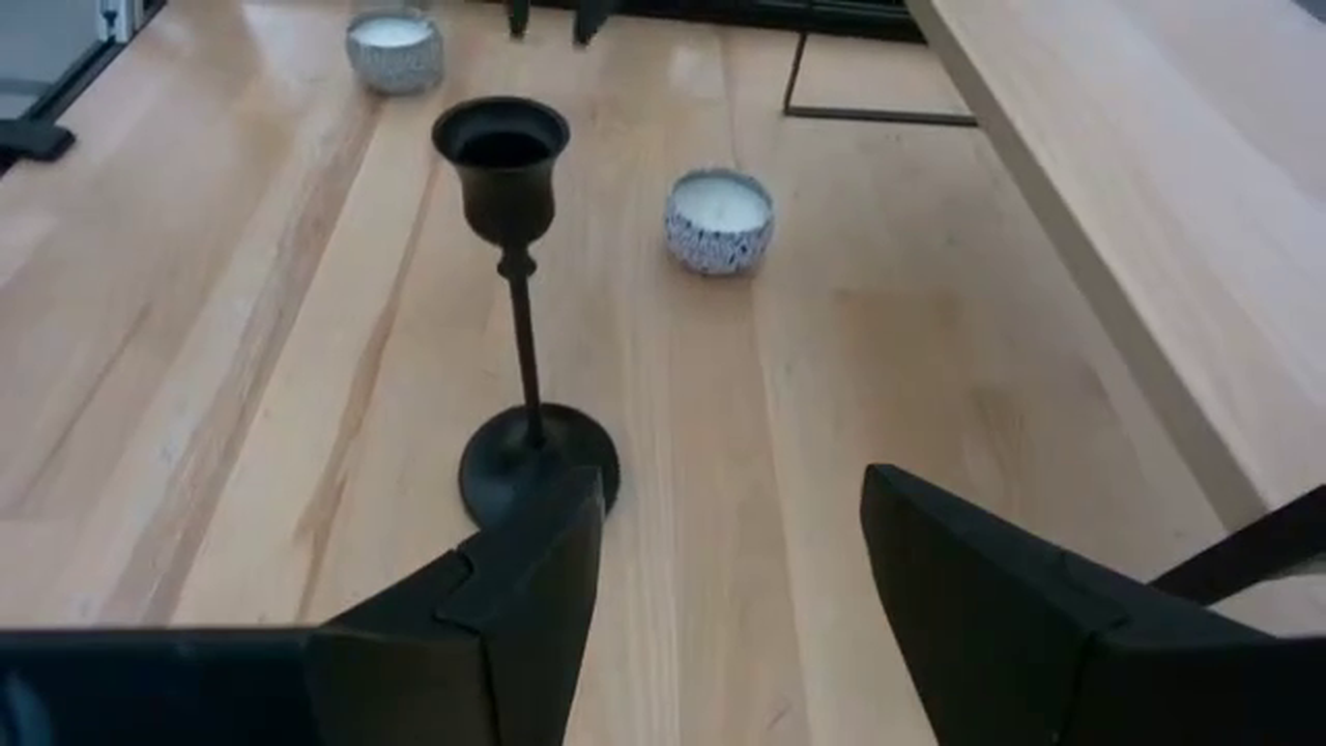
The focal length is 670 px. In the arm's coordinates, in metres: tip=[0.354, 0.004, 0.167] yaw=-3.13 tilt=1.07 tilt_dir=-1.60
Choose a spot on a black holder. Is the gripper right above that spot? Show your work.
Black holder: pixel (500, 135)
Going straight down, the gripper lands at: (661, 736)
Offset right in the picture: about -0.052 m
Offset up in the picture: about 0.098 m
Picture right, in the arm's axes = (cos(yaw), sin(yaw)) = (cos(-3.13), sin(-3.13)) = (-1.000, -0.012)
Picture up, in the arm's axes = (-sin(yaw), cos(yaw)) = (0.012, -1.000)
Move = offset right * picture right + offset up * picture up = -0.052 * (-1.000, -0.012) + 0.098 * (0.012, -1.000) = (0.053, -0.097) m
Target = tip + move = (0.354, 0.004) + (0.053, -0.097) = (0.407, -0.093) m
Distance to move = sqrt(0.053^2 + (-0.097)^2) = 0.111 m
Lined up (within 0.02 m)? 0.111 >= 0.02, so no
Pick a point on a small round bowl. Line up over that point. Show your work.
Small round bowl: pixel (719, 204)
Going straight down, the gripper lands at: (661, 736)
Offset right in the picture: about 0.028 m
Offset up in the picture: about 0.253 m
Picture right, in the arm's axes = (cos(yaw), sin(yaw)) = (cos(-3.13), sin(-3.13)) = (-1.000, -0.012)
Picture up, in the arm's axes = (-sin(yaw), cos(yaw)) = (0.012, -1.000)
Move = offset right * picture right + offset up * picture up = 0.028 * (-1.000, -0.012) + 0.253 * (0.012, -1.000) = (-0.025, -0.253) m
Target = tip + move = (0.354, 0.004) + (-0.025, -0.253) = (0.329, -0.249) m
Distance to move = sqrt((-0.025)^2 + (-0.253)^2) = 0.254 m
Lined up already (within 0.02 m)? 0.254 >= 0.02, so no
